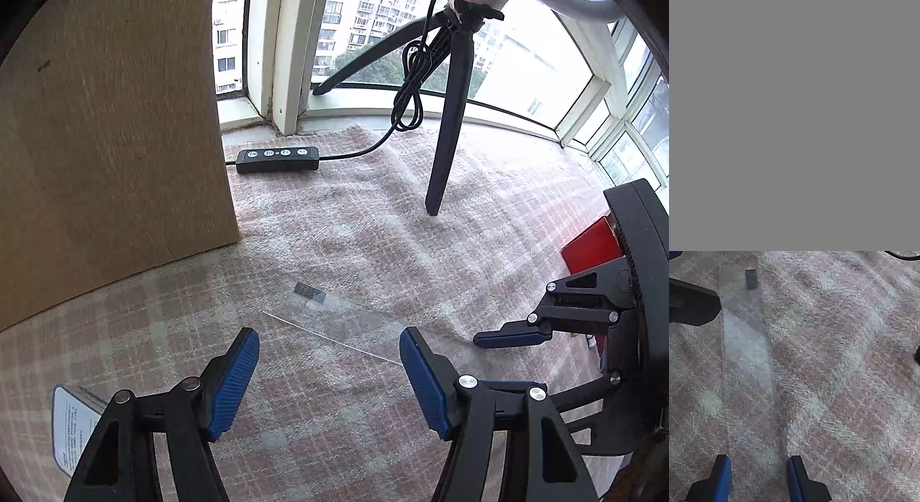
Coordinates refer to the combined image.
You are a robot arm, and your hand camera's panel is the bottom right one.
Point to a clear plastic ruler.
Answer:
[748, 359]

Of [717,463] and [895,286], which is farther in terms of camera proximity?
[895,286]

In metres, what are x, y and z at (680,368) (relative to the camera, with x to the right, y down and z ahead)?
(-0.070, -0.006, 0.135)

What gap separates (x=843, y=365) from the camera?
0.147 metres

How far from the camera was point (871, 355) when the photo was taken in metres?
0.153

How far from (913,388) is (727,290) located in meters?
0.146

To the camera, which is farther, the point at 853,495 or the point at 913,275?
the point at 913,275

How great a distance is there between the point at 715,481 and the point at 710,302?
3.08 inches

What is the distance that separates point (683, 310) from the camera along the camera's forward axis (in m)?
0.091

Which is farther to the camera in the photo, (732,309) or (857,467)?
(732,309)

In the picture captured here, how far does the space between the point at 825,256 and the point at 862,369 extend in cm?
10.2

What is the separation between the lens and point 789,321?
154 millimetres

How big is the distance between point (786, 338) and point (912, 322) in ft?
0.332

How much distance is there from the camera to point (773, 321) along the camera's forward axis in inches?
6.00

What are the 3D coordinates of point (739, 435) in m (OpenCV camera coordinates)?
(-0.030, 0.033, 0.126)

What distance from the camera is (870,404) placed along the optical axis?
0.464 feet

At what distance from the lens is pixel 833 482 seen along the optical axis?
12.4cm

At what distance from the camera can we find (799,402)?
0.448 ft
